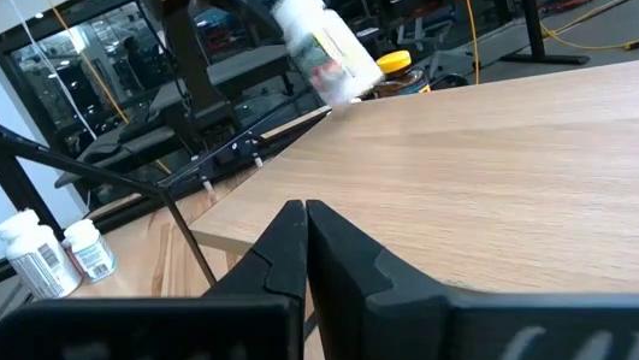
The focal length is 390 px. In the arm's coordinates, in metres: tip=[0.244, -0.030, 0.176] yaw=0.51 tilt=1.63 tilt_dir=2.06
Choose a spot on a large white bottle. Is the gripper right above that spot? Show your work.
Large white bottle: pixel (332, 59)
Going straight down, the gripper lands at: (366, 354)
Error right in the image ~ 0.042 m, after correcting for the viewing angle (in raw pixels, the point is left of the landing spot)
Error up in the image ~ 0.212 m
Image right, in the arm's axes = (cos(yaw), sin(yaw)) = (cos(0.51), sin(0.51)) = (0.873, 0.488)
Image up, in the arm's axes = (-sin(yaw), cos(yaw)) = (-0.488, 0.873)
Move = error right * image right + error up * image up = 0.042 * (0.873, 0.488) + 0.212 * (-0.488, 0.873) = (-0.067, 0.206) m
New position = tip + move = (0.244, -0.030) + (-0.067, 0.206) = (0.177, 0.176) m
Distance to move = sqrt((-0.067)**2 + 0.206**2) = 0.217 m
Lined up (within 0.02 m)? 0.217 >= 0.02, so no
